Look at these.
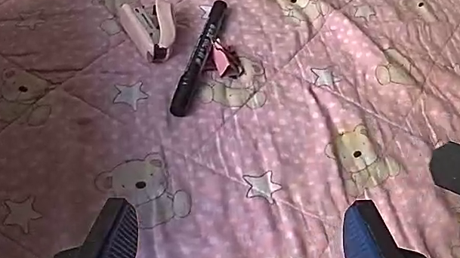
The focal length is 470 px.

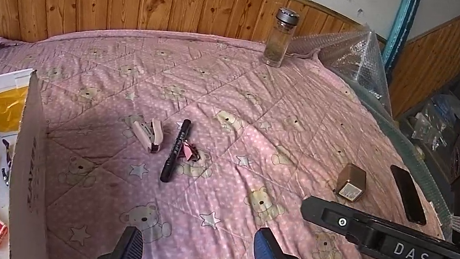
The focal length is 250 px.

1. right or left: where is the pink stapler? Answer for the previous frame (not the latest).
left
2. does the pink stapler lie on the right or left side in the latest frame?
left
